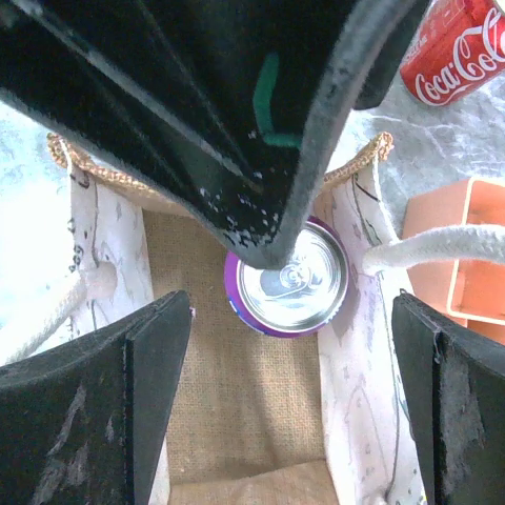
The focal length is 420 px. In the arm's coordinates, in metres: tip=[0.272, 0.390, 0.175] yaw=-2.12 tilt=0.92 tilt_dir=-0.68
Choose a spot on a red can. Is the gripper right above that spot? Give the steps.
Red can: at (470, 39)
Where the gripper would land: (283, 287)
Error right in the image ≈ 0.112 m
Error up in the image ≈ 0.143 m
Image right, in the arm's axes = (cos(yaw), sin(yaw)) = (cos(-2.12), sin(-2.12)) = (-0.522, -0.853)
Image up, in the arm's axes = (-sin(yaw), cos(yaw)) = (0.853, -0.522)
Move = error right * image right + error up * image up = 0.112 * (-0.522, -0.853) + 0.143 * (0.853, -0.522) = (0.064, -0.170) m
New position = tip + move = (0.272, 0.390) + (0.064, -0.170) = (0.336, 0.220) m
Length of the move = sqrt(0.064^2 + (-0.170)^2) = 0.182 m
Lined up (within 0.02 m)? 0.182 >= 0.02, so no
